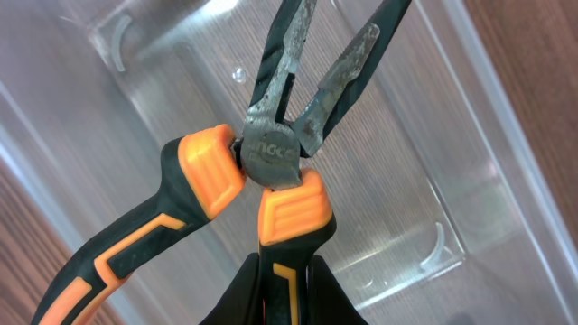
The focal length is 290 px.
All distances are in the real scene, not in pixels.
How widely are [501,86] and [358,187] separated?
0.119m

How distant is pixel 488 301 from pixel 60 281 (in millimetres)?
279

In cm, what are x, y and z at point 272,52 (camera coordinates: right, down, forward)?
(-0.4, -2.7, 7.3)

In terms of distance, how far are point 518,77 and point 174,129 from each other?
24.5cm

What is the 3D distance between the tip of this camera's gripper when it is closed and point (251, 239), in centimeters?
14.1

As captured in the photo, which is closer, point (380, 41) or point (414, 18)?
point (380, 41)

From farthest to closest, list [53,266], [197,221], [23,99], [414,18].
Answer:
[53,266] → [23,99] → [414,18] → [197,221]

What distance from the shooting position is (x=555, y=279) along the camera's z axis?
0.731 ft

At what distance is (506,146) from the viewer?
0.678 feet

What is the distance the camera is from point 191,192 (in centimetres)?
6.9

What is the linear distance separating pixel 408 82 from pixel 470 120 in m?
0.052

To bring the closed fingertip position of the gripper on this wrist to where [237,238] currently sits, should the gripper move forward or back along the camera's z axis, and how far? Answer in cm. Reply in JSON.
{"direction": "forward", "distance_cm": 13.6}

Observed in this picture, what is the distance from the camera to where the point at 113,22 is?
0.674 ft

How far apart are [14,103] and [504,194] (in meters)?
0.373

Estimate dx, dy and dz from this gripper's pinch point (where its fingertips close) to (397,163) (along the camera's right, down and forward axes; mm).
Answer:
(81, -33, 117)

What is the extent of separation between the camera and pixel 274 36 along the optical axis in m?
0.074

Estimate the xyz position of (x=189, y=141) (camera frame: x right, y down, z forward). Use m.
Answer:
(-0.024, -0.005, 0.071)

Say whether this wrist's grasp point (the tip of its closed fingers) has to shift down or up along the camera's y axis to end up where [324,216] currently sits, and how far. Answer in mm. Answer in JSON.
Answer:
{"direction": "up", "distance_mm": 21}

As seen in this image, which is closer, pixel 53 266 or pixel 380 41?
pixel 380 41

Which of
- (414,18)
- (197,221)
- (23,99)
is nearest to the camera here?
(197,221)

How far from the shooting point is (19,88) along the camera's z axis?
0.218 m

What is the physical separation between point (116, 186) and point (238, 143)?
0.647 ft

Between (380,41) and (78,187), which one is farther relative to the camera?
(78,187)

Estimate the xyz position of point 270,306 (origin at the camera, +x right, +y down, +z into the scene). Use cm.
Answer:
(-0.4, 3.9, 7.9)

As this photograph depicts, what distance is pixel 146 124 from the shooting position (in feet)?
0.714

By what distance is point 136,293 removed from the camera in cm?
24.5

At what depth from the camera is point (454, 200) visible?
0.216 m
